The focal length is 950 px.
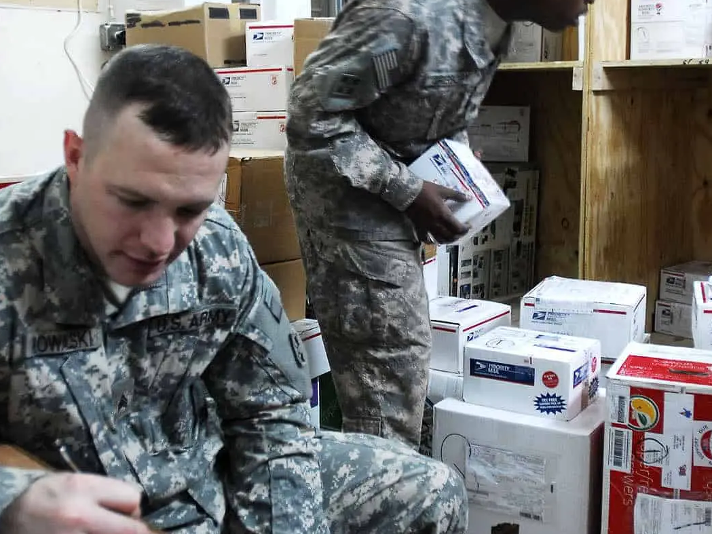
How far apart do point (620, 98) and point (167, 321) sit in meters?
2.62

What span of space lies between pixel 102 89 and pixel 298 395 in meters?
0.45

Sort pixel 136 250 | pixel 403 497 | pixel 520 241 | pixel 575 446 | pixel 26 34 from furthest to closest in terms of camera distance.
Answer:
pixel 520 241 → pixel 26 34 → pixel 575 446 → pixel 403 497 → pixel 136 250

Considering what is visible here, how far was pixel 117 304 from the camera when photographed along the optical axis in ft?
3.46

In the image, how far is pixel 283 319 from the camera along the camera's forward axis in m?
1.21

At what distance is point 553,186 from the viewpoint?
4215 millimetres

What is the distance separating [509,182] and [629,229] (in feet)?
2.45

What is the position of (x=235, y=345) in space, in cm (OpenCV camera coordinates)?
(-15, 10, 118)

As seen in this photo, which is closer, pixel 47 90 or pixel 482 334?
pixel 482 334

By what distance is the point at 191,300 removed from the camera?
110 centimetres

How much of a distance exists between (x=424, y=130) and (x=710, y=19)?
1654 millimetres

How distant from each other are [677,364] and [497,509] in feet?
1.71

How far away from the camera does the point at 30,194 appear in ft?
3.44

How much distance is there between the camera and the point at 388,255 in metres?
1.95

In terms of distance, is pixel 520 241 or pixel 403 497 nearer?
pixel 403 497

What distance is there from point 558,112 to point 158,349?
334 cm

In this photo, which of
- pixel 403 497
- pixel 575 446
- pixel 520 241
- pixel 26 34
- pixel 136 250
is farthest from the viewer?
pixel 520 241

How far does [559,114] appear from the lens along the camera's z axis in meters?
4.15

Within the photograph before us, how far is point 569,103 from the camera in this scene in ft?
13.5

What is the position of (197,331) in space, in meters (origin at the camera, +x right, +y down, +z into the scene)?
(-0.19, 0.08, 1.12)

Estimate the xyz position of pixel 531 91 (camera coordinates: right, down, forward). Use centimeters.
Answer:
(78, -78, 420)

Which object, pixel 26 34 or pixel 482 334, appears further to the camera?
pixel 26 34

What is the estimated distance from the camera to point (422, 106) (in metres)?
1.94
